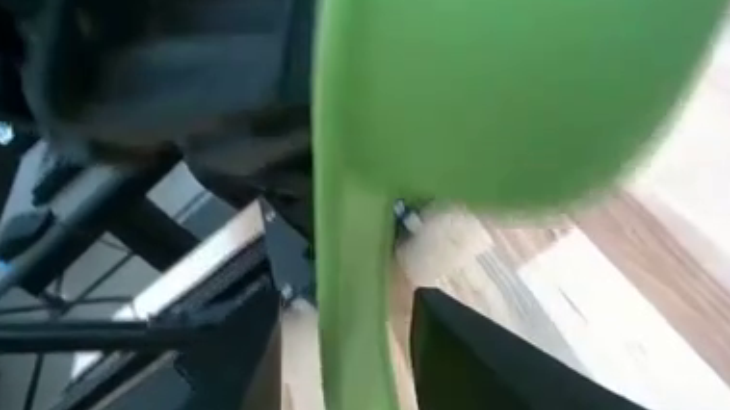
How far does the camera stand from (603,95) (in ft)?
0.26

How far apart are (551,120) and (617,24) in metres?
0.01

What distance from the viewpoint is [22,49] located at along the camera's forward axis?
121 millimetres

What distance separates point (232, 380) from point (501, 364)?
3.3cm

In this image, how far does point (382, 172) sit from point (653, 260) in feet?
0.99

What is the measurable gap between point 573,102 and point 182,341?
0.47 m

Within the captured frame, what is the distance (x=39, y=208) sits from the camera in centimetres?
86.3

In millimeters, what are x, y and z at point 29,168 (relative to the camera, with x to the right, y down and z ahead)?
(-628, -69, 1105)

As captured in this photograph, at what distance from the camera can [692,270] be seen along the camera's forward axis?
33.0cm

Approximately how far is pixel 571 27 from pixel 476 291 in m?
0.34

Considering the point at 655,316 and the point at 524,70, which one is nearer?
the point at 524,70

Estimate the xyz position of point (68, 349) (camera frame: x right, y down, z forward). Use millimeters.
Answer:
(-238, 116, 476)

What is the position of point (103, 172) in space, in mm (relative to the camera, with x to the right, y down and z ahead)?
(-377, -47, 862)

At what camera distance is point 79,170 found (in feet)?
3.06

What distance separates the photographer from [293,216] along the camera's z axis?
0.51 m

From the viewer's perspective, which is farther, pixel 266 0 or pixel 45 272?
pixel 45 272

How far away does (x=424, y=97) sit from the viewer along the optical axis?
0.08 meters

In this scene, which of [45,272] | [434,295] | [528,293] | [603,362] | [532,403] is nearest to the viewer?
[532,403]

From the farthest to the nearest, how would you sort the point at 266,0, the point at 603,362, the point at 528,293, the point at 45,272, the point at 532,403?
the point at 45,272 → the point at 528,293 → the point at 603,362 → the point at 266,0 → the point at 532,403

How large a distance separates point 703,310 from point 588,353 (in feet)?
0.18

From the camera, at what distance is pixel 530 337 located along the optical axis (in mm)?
358

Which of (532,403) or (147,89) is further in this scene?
(147,89)

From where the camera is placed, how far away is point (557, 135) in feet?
0.26
